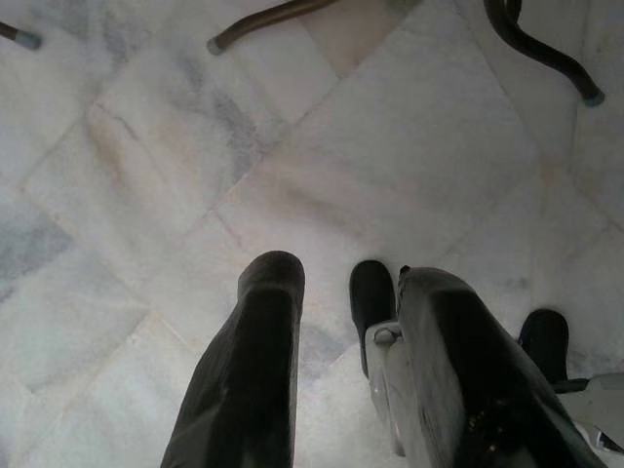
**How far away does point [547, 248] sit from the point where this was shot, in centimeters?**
The camera is 64.4 cm from point [547, 248].

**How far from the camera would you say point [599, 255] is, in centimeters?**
Roughly 64.1 cm.

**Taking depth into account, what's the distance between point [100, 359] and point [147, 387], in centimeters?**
approx 9.6 cm

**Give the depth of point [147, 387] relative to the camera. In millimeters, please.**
I'd estimate 672 mm.

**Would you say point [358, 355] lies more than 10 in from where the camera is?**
Yes

